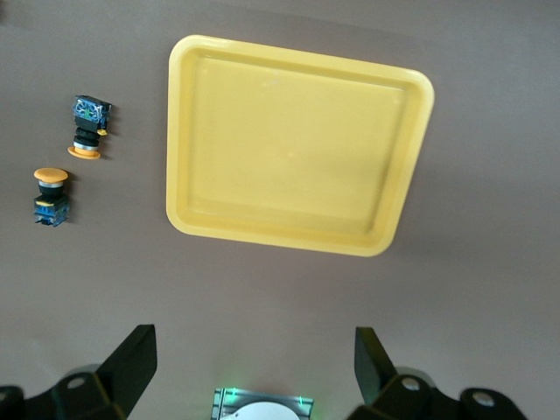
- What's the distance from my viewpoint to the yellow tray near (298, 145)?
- Its depth is about 0.476 m.
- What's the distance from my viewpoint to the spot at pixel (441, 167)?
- Its depth is about 0.488 m.
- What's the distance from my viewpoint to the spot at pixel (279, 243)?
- Its depth is about 0.503 m.
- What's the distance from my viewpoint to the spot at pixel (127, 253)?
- Its depth is about 0.542 m.
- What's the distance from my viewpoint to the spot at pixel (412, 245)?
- Its depth is about 0.536 m.
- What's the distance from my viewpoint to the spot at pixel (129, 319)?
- Its depth is about 0.591 m.
